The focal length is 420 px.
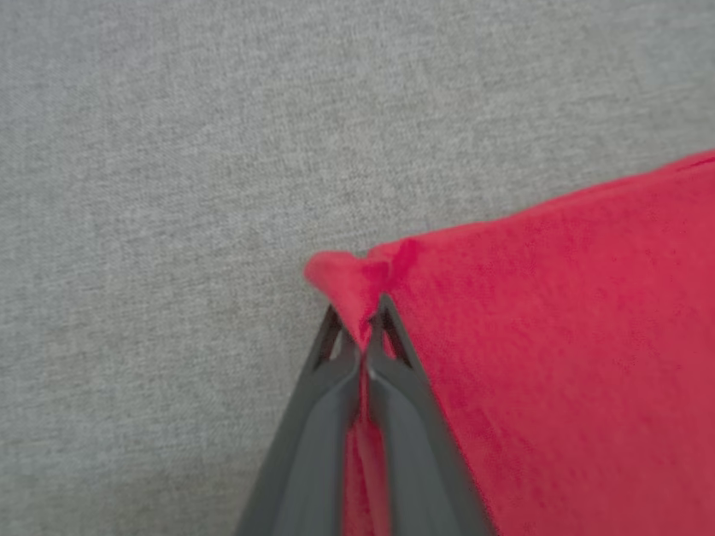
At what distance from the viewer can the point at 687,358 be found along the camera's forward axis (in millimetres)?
99

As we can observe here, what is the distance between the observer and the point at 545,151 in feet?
0.384

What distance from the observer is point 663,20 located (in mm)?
124

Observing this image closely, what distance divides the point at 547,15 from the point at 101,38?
146mm

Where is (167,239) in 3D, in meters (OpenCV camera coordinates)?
(-0.054, -0.008, 0.121)

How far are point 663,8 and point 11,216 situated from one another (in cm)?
21.3

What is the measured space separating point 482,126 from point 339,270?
0.200 feet

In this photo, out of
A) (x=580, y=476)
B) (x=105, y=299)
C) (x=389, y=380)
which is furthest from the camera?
(x=105, y=299)

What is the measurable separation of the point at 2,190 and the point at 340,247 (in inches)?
4.25

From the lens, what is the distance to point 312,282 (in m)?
0.111

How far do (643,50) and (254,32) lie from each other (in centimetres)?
12.2

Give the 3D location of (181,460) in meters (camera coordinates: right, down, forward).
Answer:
(-0.045, 0.049, 0.107)

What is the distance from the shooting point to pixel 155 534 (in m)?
0.104

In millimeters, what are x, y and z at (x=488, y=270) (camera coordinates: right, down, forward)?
(34, 1, 109)

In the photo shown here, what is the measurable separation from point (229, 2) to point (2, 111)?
3.28 inches

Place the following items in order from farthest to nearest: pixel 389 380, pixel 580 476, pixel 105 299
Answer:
pixel 105 299
pixel 580 476
pixel 389 380

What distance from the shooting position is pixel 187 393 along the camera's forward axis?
0.111 meters

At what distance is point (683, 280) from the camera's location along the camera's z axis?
0.339 ft

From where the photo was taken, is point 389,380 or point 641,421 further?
point 641,421

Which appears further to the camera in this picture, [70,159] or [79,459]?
[70,159]

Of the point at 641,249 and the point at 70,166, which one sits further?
the point at 70,166

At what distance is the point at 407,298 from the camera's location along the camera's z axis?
10.8 cm

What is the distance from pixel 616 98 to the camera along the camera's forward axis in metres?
0.119
